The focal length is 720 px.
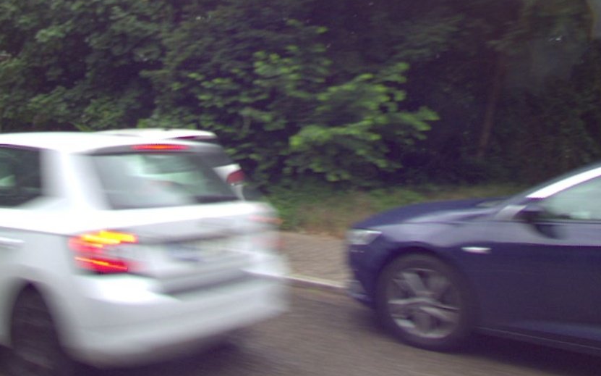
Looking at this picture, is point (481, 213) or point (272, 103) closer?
point (481, 213)

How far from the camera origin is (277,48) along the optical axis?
10.0 metres

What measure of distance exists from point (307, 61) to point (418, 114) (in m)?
1.85

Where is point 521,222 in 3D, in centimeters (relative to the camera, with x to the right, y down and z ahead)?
(139, 20, 483)

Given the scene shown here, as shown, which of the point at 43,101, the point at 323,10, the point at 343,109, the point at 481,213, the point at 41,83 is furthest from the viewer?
the point at 41,83

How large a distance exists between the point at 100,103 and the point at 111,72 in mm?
737

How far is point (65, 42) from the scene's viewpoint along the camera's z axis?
13090 millimetres

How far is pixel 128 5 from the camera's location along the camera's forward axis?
12210 millimetres

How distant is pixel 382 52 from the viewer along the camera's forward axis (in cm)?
1098

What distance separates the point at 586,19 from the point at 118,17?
764cm

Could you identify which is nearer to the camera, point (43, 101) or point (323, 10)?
point (323, 10)

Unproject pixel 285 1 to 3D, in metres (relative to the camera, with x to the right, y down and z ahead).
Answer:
(-0.20, -2.45, 9.63)

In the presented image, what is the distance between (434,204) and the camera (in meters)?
5.33

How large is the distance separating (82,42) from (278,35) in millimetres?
5184

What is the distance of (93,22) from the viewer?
12742 mm

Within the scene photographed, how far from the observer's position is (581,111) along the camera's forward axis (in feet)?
61.7

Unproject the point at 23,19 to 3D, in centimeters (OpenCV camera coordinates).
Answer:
(-529, -309, 1311)

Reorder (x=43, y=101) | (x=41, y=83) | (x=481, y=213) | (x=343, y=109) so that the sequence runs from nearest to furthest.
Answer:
(x=481, y=213) → (x=343, y=109) → (x=43, y=101) → (x=41, y=83)

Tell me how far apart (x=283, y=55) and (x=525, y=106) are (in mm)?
10395

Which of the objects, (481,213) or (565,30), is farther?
(565,30)

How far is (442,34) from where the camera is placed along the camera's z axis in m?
10.7

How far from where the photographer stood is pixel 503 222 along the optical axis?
4934 millimetres

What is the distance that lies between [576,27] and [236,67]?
4941mm
